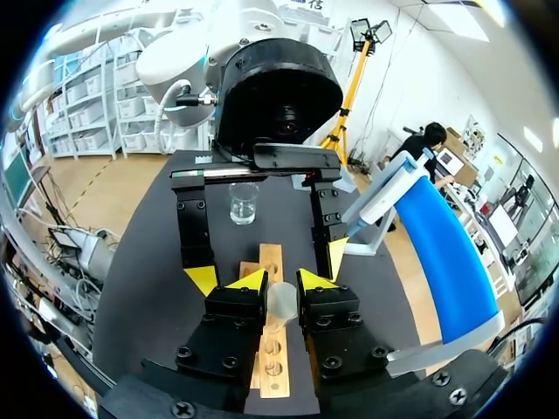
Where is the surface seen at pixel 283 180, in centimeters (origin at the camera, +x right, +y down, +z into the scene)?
(0.0, -7.6, 58.9)

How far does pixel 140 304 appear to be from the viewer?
0.744 ft

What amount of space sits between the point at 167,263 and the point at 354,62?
2451 mm

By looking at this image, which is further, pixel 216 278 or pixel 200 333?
pixel 216 278

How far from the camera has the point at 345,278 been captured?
365 mm

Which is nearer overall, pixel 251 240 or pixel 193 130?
pixel 251 240

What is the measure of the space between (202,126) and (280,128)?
1.91 m

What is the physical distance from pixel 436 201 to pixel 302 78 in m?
0.22

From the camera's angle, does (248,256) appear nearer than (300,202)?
Yes

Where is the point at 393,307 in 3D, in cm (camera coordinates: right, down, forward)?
(25.2, 23.7, 31.7)

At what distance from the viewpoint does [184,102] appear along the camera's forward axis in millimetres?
122

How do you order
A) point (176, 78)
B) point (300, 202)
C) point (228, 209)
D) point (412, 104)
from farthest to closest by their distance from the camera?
point (412, 104)
point (300, 202)
point (228, 209)
point (176, 78)

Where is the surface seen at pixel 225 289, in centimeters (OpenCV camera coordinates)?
(-2.9, 4.3, 8.2)

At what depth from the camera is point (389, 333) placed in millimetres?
268

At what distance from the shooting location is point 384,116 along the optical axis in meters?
2.12

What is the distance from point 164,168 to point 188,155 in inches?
4.30

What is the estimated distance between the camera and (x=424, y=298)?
1.11 meters

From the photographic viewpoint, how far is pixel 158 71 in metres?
0.15

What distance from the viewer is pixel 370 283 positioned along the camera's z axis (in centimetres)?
36.3

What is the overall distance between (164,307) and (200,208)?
278 mm

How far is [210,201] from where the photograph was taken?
1.505 ft

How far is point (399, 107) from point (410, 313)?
2.77 meters

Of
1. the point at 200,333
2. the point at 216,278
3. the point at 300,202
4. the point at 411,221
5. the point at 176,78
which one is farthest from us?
the point at 300,202
